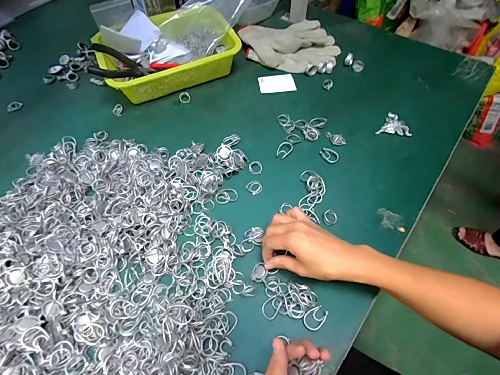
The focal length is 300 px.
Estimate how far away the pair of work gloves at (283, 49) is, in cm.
68.6
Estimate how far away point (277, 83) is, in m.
0.636
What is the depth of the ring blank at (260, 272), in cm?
41.1
